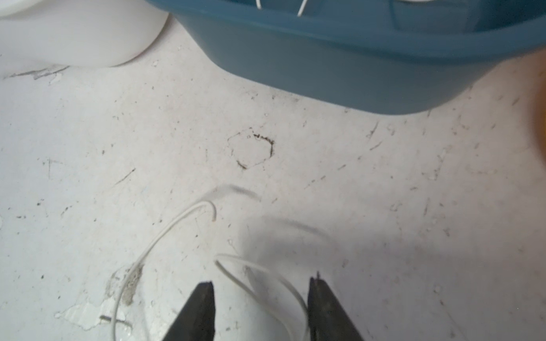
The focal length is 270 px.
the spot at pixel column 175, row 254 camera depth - 5.1 in
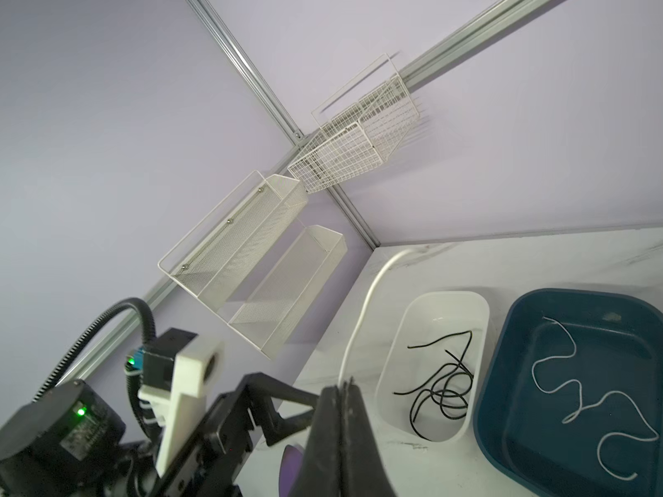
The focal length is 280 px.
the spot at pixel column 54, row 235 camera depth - 20.9 in
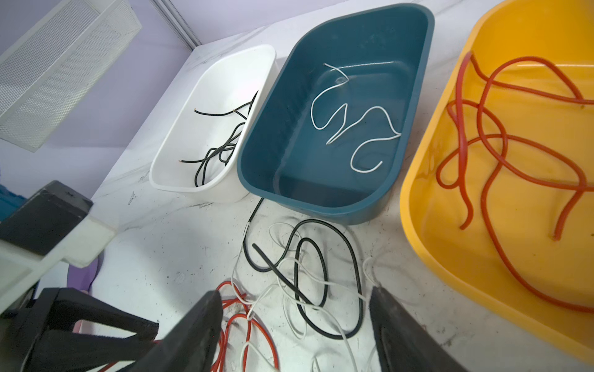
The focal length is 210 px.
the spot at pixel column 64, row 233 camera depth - 4.8 in
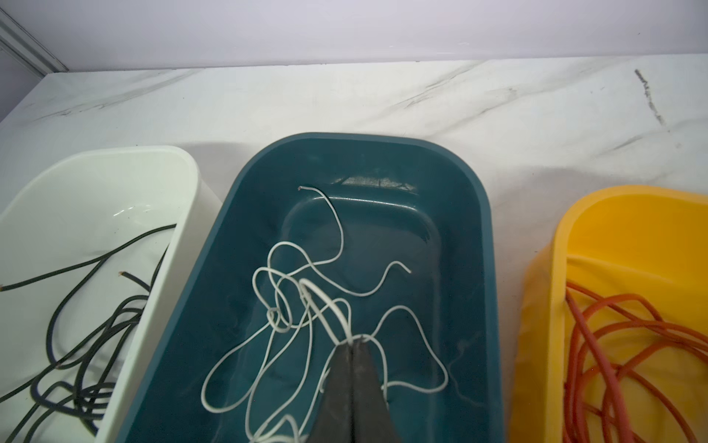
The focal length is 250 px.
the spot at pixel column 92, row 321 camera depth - 8.2 in
